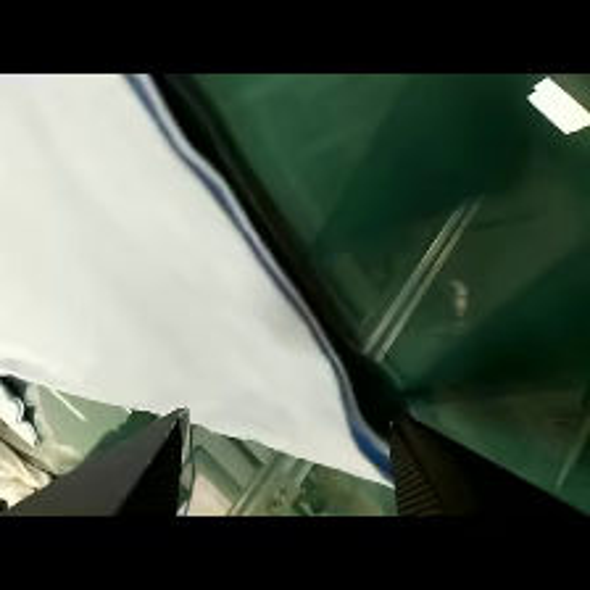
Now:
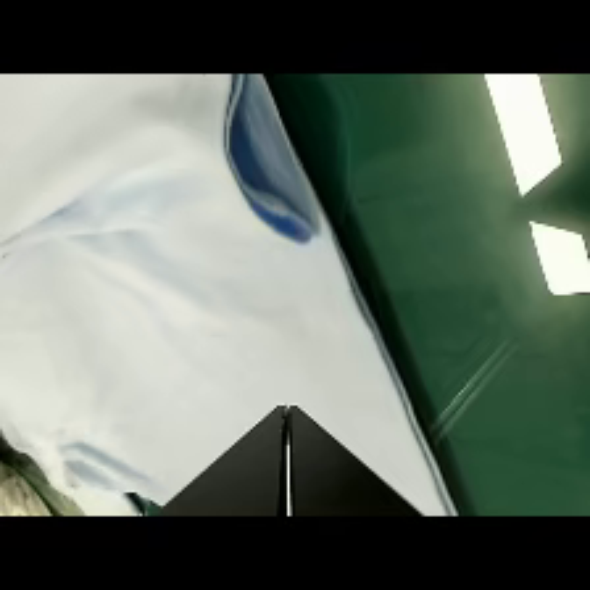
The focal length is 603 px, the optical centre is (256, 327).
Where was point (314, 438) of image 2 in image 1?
on the gripper
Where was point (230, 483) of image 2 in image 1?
on the gripper
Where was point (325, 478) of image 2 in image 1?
on the gripper
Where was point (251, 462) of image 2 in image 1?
on the gripper
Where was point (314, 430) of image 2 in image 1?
on the gripper
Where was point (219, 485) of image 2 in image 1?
on the gripper
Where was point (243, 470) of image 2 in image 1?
on the gripper
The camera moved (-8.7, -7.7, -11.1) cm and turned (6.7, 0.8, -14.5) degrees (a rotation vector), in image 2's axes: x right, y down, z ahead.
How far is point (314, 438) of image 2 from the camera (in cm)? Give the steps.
In image 1: it moves with the camera, so can't triangulate
Estimated depth ≈ 14.0 cm
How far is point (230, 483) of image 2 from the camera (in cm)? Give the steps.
In image 1: it moves with the camera, so can't triangulate
Estimated depth ≈ 11.6 cm
